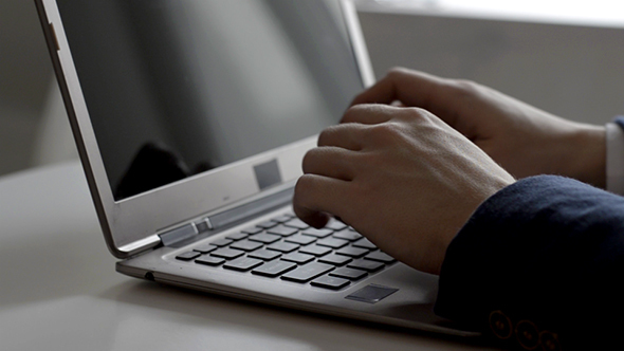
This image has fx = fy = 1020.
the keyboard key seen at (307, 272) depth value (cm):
58.6
